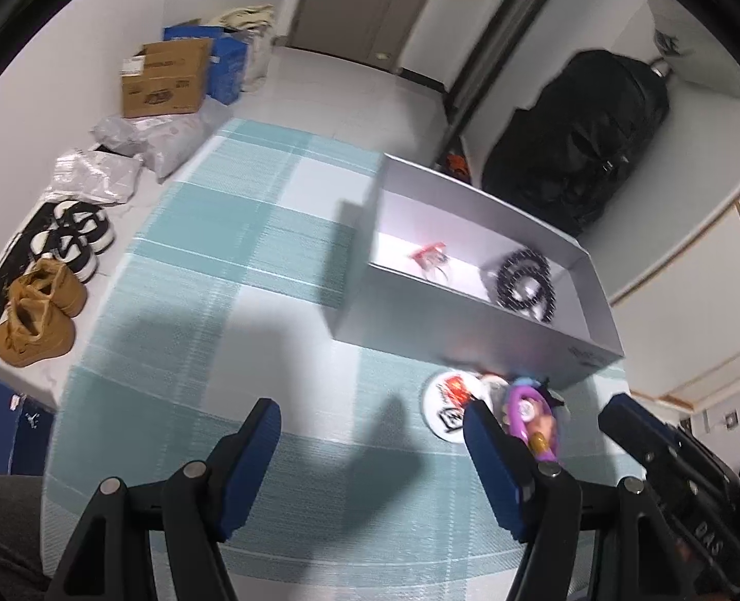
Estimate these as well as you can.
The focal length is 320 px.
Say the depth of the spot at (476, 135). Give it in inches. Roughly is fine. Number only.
45
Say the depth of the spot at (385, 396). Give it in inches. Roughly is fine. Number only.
6
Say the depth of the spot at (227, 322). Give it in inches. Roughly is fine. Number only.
6
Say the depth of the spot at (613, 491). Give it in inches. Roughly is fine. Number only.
2
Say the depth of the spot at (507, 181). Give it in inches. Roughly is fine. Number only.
20
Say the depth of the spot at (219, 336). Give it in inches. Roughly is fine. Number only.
6
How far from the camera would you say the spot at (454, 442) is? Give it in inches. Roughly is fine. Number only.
6
